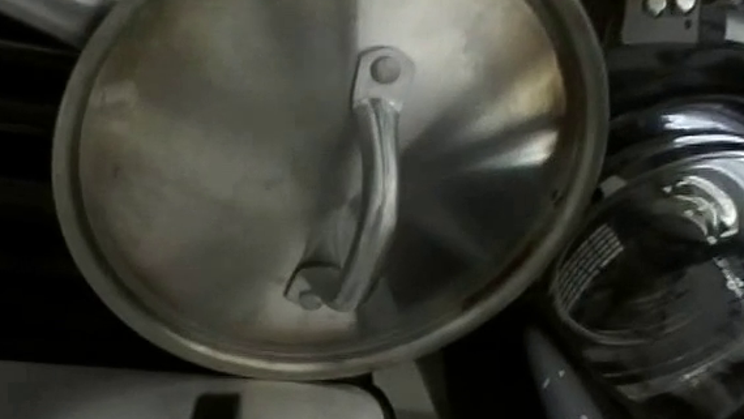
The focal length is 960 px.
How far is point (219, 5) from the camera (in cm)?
28.0
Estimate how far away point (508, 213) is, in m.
0.355
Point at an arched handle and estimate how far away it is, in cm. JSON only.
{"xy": [379, 200], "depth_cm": 29.7}
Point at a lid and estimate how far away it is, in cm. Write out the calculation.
Location: (264, 154)
Opposite edges: (54, 136), (606, 136)
Size in the image = 606 - 54 = 552 px
Real size ≈ 18.8 cm
Distance = focal length * real size / size in the image = 960 * 18.8 / 552 = 32.7 cm
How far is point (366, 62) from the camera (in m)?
0.296
